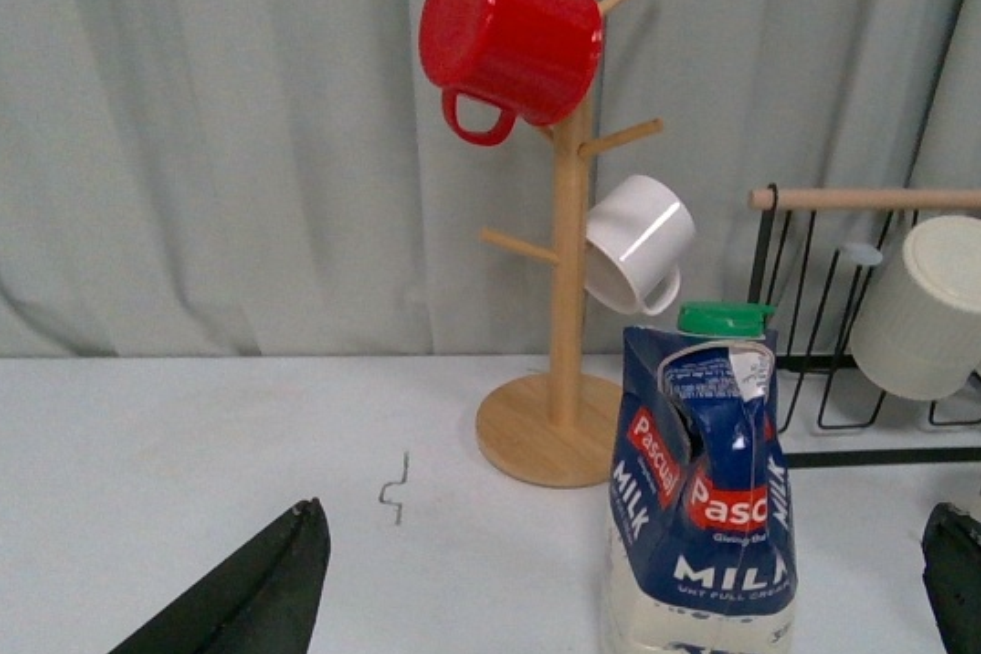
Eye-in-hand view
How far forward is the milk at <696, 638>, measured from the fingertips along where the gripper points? 0.107 m
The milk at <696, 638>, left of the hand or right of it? right
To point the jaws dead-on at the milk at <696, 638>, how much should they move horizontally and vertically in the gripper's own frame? right 0.048 m, then down 0.161 m
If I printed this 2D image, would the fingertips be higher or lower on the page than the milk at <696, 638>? higher
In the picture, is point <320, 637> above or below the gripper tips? below
